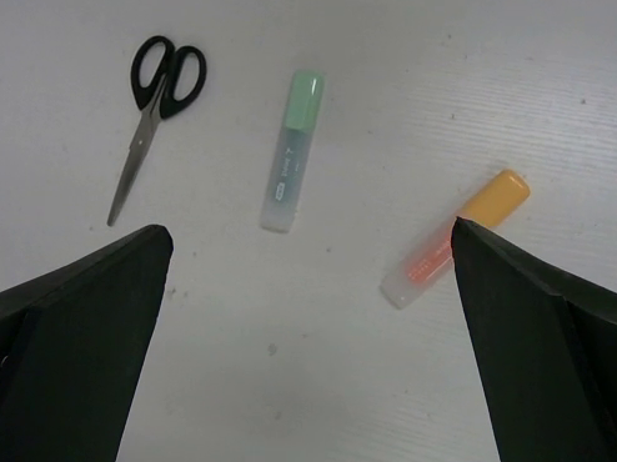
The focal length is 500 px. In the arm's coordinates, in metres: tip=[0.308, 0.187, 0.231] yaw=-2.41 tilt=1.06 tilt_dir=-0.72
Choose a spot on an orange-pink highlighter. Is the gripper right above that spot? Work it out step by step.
Orange-pink highlighter: pixel (492, 204)
Where the gripper would land: (379, 245)
Offset right in the image ≈ 0.077 m
Offset up in the image ≈ 0.025 m
Image right, in the arm's axes = (cos(yaw), sin(yaw)) = (cos(-2.41), sin(-2.41)) = (-0.744, -0.668)
Image up, in the arm's axes = (-sin(yaw), cos(yaw)) = (0.668, -0.744)
Move = offset right × image right + offset up × image up = 0.077 × (-0.744, -0.668) + 0.025 × (0.668, -0.744) = (-0.041, -0.070) m
Target = tip + move = (0.308, 0.187) + (-0.041, -0.070) = (0.267, 0.117) m
Length of the move = √((-0.041)² + (-0.070)²) = 0.081 m
Lined up (within 0.02 m)? 0.081 ≥ 0.02, so no
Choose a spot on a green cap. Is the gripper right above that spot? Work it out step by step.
Green cap: pixel (306, 90)
Where the gripper would land: (379, 245)
Offset right in the image ≈ -0.049 m
Offset up in the image ≈ 0.112 m
Image right, in the arm's axes = (cos(yaw), sin(yaw)) = (cos(-2.41), sin(-2.41)) = (-0.744, -0.668)
Image up, in the arm's axes = (-sin(yaw), cos(yaw)) = (0.668, -0.744)
Move = offset right × image right + offset up × image up = -0.049 × (-0.744, -0.668) + 0.112 × (0.668, -0.744) = (0.111, -0.051) m
Target = tip + move = (0.308, 0.187) + (0.111, -0.051) = (0.419, 0.136) m
Length of the move = √(0.111² + (-0.051)²) = 0.122 m
Lined up (within 0.02 m)? 0.122 ≥ 0.02, so no
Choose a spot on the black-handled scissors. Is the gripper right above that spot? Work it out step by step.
Black-handled scissors: pixel (156, 100)
Where the gripper would land: (379, 245)
Offset right in the image ≈ -0.174 m
Offset up in the image ≈ 0.116 m
Image right, in the arm's axes = (cos(yaw), sin(yaw)) = (cos(-2.41), sin(-2.41)) = (-0.744, -0.668)
Image up, in the arm's axes = (-sin(yaw), cos(yaw)) = (0.668, -0.744)
Move = offset right × image right + offset up × image up = -0.174 × (-0.744, -0.668) + 0.116 × (0.668, -0.744) = (0.207, 0.030) m
Target = tip + move = (0.308, 0.187) + (0.207, 0.030) = (0.515, 0.217) m
Length of the move = √(0.207² + 0.030²) = 0.209 m
Lined up (within 0.02 m)? 0.209 ≥ 0.02, so no
